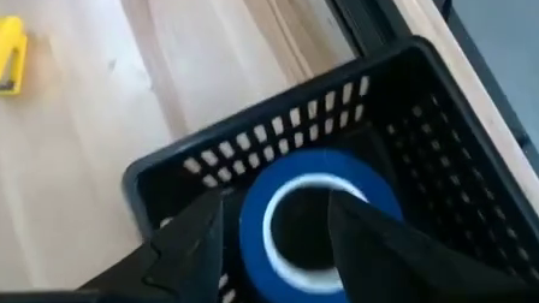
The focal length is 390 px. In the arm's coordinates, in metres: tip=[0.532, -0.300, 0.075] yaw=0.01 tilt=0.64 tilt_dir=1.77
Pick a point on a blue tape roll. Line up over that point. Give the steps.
Blue tape roll: pixel (304, 292)
Spot straight below the gripper: (286, 214)
Error right in the image ≈ 0.006 m
Error up in the image ≈ -0.028 m
Image right, in the arm's axes = (cos(yaw), sin(yaw)) = (cos(0.01), sin(0.01)) = (1.000, 0.010)
Image up, in the arm's axes = (-sin(yaw), cos(yaw)) = (-0.010, 1.000)
Move = error right × image right + error up × image up = 0.006 × (1.000, 0.010) + (-0.028) × (-0.010, 1.000) = (0.006, -0.028) m
New position = tip + move = (0.532, -0.300) + (0.006, -0.028) = (0.538, -0.328) m
Distance to move = √(0.006² + (-0.028)²) = 0.029 m
Lined up before the move (within 0.02 m)? 0.029 ≥ 0.02, so no
